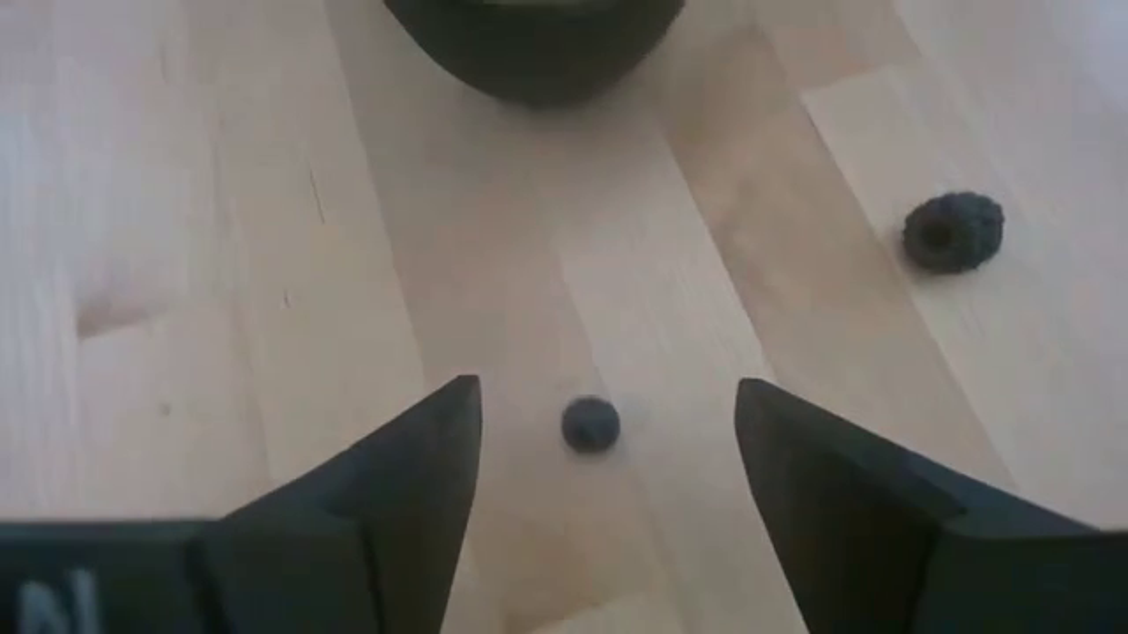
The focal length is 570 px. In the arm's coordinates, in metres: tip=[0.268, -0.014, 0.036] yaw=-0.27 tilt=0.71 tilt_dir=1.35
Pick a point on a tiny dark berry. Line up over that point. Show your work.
Tiny dark berry: at (591, 423)
Going straight down, the gripper lands at: (609, 446)
Gap right in the image ≈ -0.005 m
Gap up in the image ≈ 0.006 m
Image right, in the arm's axes = (cos(yaw), sin(yaw)) = (cos(-0.27), sin(-0.27)) = (0.964, -0.267)
Image up, in the arm's axes = (-sin(yaw), cos(yaw)) = (0.267, 0.964)
Move = gap right × image right + gap up × image up = -0.005 × (0.964, -0.267) + 0.006 × (0.267, 0.964) = (-0.003, 0.007) m
New position = tip + move = (0.268, -0.014) + (-0.003, 0.007) = (0.265, -0.007) m
Distance to move = √((-0.003)² + 0.007²) = 0.008 m
Lined up before moving (within 0.02 m)? 0.008 < 0.02, so yes
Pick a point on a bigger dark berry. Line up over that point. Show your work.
Bigger dark berry: at (954, 229)
Going straight down, the gripper lands at: (609, 446)
Gap right in the image ≈ 0.097 m
Gap up in the image ≈ 0.057 m
Image right, in the arm's axes = (cos(yaw), sin(yaw)) = (cos(-0.27), sin(-0.27)) = (0.964, -0.267)
Image up, in the arm's axes = (-sin(yaw), cos(yaw)) = (0.267, 0.964)
Move = gap right × image right + gap up × image up = 0.097 × (0.964, -0.267) + 0.057 × (0.267, 0.964) = (0.109, 0.029) m
New position = tip + move = (0.268, -0.014) + (0.109, 0.029) = (0.377, 0.015) m
Distance to move = √(0.109² + 0.029²) = 0.113 m
Lined up before moving (within 0.02 m)? 0.113 ≥ 0.02, so no
